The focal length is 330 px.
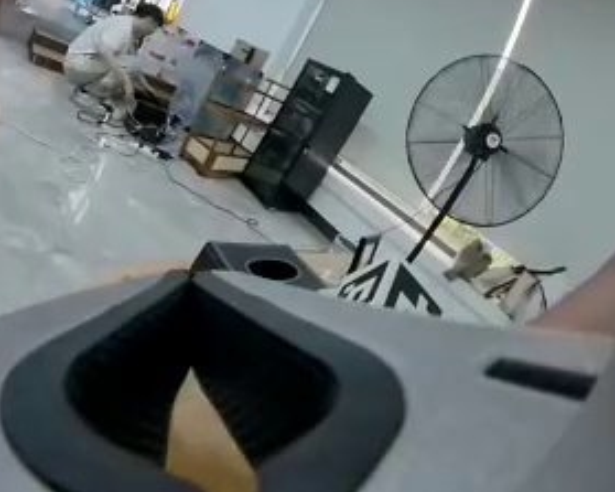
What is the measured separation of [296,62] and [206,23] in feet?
5.229

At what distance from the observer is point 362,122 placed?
2.696 meters

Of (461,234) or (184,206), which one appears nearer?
(184,206)

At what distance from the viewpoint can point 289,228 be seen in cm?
237.5

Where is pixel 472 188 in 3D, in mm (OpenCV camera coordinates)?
(825, -232, 1698)

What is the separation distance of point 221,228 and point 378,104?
168.5 centimetres

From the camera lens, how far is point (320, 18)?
2804 mm

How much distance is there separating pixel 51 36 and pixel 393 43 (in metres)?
3.134

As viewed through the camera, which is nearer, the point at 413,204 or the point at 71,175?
the point at 71,175

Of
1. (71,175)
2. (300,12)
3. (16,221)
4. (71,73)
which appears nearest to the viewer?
(16,221)

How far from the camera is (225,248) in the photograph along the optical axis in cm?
52.0

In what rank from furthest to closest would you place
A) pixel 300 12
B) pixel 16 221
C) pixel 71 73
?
1. pixel 300 12
2. pixel 71 73
3. pixel 16 221

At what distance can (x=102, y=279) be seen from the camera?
3.264 feet

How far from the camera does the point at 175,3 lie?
12.599 feet

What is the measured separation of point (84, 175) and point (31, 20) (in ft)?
7.874

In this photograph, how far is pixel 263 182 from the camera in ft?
7.962

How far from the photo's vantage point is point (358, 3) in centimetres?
258.3

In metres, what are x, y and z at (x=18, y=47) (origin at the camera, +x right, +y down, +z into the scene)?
(-2.501, -1.573, 1.796)

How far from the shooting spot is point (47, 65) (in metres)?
1.864

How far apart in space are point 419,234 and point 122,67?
2.355 m

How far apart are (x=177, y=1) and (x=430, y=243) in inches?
187.57

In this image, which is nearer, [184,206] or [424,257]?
[184,206]

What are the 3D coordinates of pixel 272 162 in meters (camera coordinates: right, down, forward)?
(-0.238, -0.589, 2.380)
